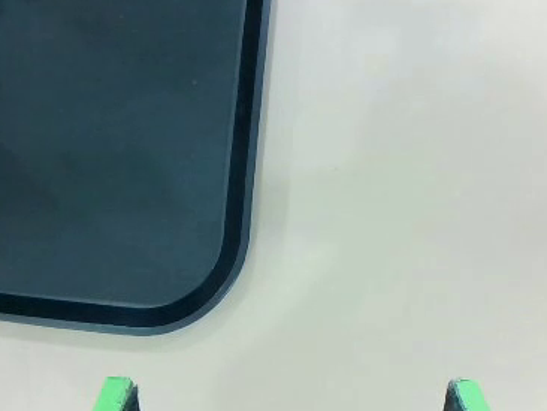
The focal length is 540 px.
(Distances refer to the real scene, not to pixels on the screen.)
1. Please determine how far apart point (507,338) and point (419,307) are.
2.6 in
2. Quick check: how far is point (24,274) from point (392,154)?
9.1 in
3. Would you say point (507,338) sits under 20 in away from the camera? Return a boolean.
true
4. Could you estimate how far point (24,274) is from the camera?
11.5 in
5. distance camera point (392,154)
12.6 in
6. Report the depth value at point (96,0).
12.3 in
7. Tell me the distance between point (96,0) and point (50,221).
5.5 in
